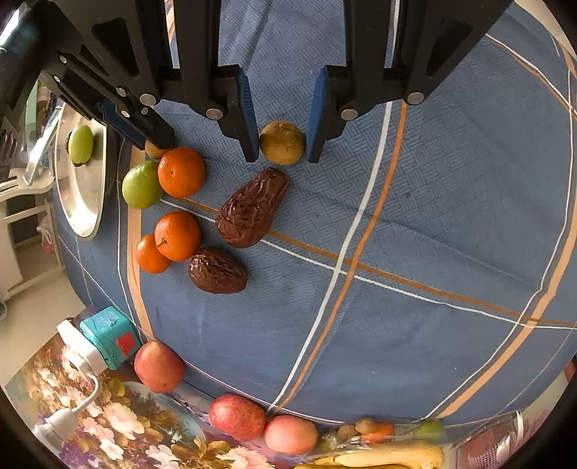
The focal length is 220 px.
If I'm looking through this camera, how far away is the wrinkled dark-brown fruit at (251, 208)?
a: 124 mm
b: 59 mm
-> a
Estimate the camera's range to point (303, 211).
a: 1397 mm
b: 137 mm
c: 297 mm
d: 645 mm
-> b
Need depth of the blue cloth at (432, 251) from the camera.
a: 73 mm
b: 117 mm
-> b
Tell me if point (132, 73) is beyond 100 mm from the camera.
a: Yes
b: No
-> b
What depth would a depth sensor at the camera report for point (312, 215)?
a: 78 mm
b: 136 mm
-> b
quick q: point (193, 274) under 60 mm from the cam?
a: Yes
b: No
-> b
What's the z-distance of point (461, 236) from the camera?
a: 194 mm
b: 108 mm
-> b
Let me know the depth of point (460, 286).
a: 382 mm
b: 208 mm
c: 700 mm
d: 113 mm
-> d
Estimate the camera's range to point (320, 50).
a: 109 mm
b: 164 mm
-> a
